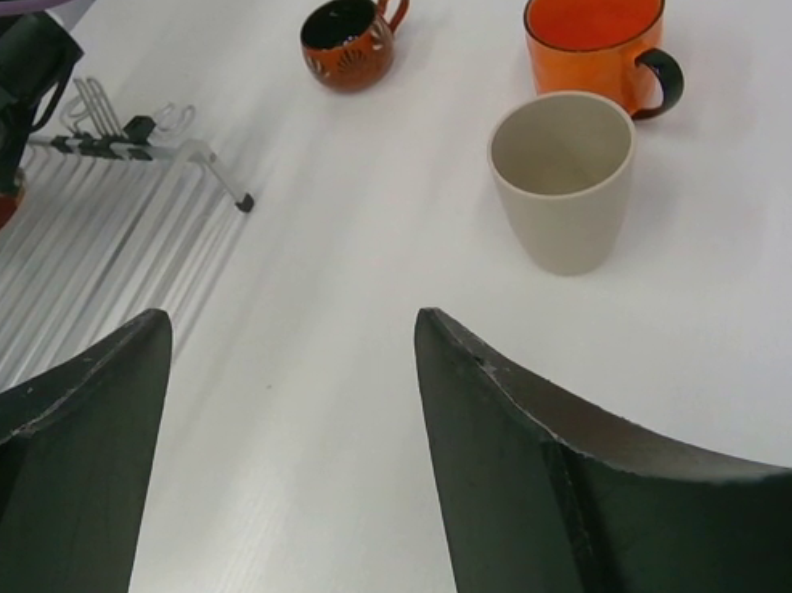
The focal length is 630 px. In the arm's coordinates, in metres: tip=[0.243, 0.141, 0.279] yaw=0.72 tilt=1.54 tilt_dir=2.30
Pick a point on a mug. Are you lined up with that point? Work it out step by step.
Mug: pixel (593, 21)
Spot straight below the gripper: (471, 550)
Offset right in the image ≈ 0.156 m
Offset up in the image ≈ 0.333 m
Image right, in the arm's axes = (cos(yaw), sin(yaw)) = (cos(0.72), sin(0.72)) = (0.752, 0.659)
Image up, in the arm's axes = (-sin(yaw), cos(yaw)) = (-0.659, 0.752)
Move = offset right · image right + offset up · image up = 0.156 · (0.752, 0.659) + 0.333 · (-0.659, 0.752) = (-0.102, 0.353) m
Goal = tip + move = (0.243, 0.141) + (-0.102, 0.353) = (0.141, 0.494) m
Length of the move = √((-0.102)² + 0.353²) = 0.367 m
Lined up (within 0.02 m)? 0.367 ≥ 0.02, so no
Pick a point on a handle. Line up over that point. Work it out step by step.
Handle: pixel (654, 60)
Spot straight below the gripper: (471, 550)
Offset right in the image ≈ 0.169 m
Offset up in the image ≈ 0.249 m
Image right, in the arm's axes = (cos(yaw), sin(yaw)) = (cos(0.72), sin(0.72)) = (0.752, 0.659)
Image up, in the arm's axes = (-sin(yaw), cos(yaw)) = (-0.659, 0.752)
Move = offset right · image right + offset up · image up = 0.169 · (0.752, 0.659) + 0.249 · (-0.659, 0.752) = (-0.037, 0.299) m
Goal = tip + move = (0.243, 0.141) + (-0.037, 0.299) = (0.206, 0.440) m
Length of the move = √((-0.037)² + 0.299²) = 0.301 m
Lined up before moving (within 0.02 m)? 0.301 ≥ 0.02, so no
